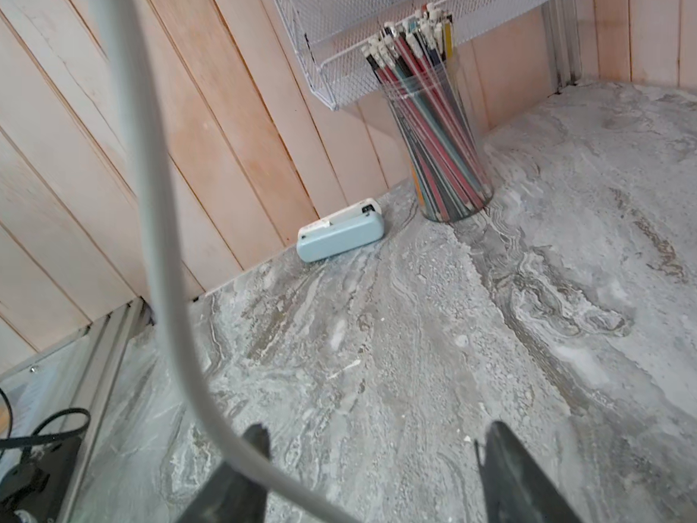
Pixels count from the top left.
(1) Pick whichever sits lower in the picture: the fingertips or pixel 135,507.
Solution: Pixel 135,507.
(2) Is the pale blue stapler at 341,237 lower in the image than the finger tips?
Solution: No.
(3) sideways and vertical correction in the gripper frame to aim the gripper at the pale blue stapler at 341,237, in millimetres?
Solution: Left by 32 millimetres, down by 134 millimetres.
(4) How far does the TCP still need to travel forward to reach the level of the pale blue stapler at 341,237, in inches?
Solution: 13.0 inches.
